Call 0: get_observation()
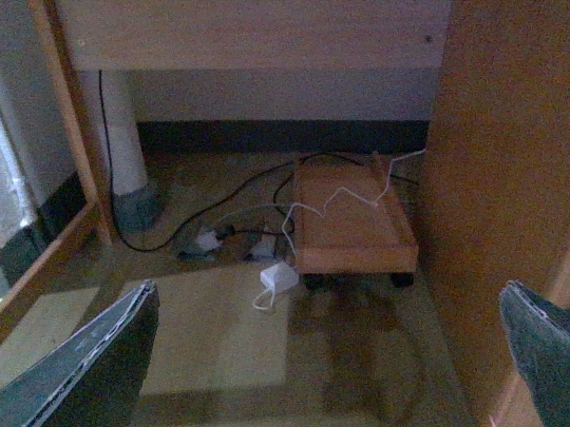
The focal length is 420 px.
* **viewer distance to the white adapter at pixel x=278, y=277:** 89 centimetres
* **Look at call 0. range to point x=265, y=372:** 72 centimetres
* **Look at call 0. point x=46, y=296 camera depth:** 87 centimetres
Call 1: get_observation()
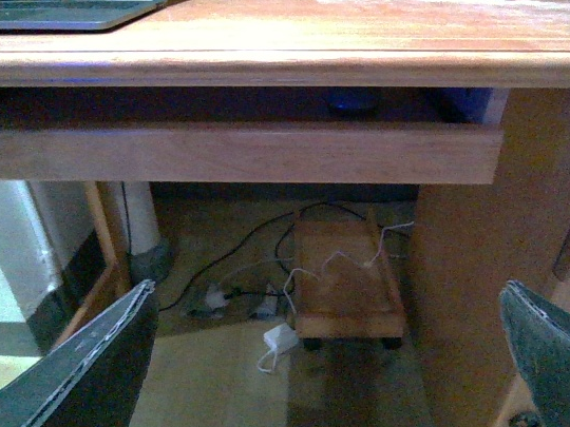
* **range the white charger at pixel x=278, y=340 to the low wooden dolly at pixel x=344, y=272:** 22 centimetres
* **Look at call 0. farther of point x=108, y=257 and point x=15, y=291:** point x=108, y=257
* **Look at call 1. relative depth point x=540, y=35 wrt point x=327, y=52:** 5 centimetres
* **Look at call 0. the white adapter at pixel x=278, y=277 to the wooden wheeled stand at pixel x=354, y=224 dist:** 23 centimetres
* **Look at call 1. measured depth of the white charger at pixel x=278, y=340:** 97 centimetres
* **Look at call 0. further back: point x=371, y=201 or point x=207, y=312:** point x=371, y=201
